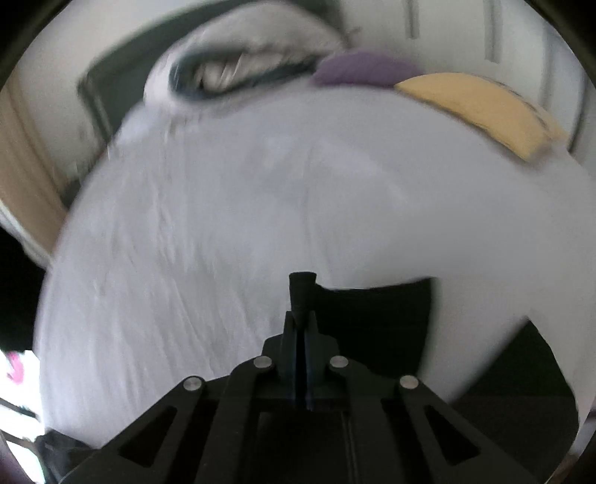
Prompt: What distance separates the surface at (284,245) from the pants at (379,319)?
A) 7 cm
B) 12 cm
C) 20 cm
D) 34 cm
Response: B)

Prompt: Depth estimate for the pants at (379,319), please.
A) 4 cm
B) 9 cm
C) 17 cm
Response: C)

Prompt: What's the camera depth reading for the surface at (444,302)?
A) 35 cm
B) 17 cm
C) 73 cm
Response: B)

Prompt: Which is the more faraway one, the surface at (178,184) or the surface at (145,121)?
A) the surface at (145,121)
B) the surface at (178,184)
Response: A)

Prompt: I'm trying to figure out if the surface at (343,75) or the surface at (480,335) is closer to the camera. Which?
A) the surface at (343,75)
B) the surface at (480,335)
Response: B)

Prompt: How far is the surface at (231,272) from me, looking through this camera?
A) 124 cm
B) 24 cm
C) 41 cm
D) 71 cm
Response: B)

